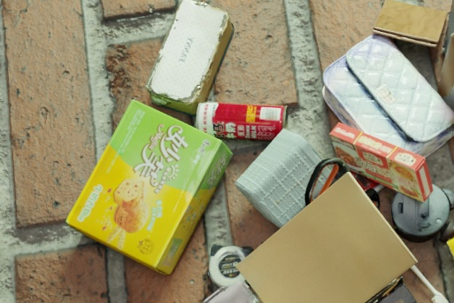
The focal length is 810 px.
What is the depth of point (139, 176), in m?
1.146
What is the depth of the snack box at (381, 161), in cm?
114.1
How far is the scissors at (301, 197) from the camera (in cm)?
115.6
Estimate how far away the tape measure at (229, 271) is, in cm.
117.4
